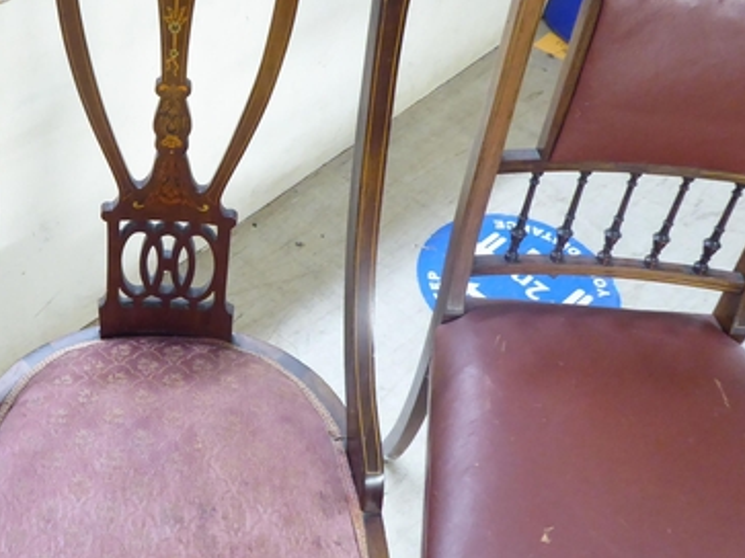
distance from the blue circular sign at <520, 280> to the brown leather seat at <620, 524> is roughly 84 cm
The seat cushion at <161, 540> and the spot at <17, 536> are 12 cm apart.
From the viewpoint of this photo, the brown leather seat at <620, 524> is 135 cm away.
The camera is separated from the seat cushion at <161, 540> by 128 cm.
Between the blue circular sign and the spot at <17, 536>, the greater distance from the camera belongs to the blue circular sign.
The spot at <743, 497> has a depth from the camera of 138 cm.
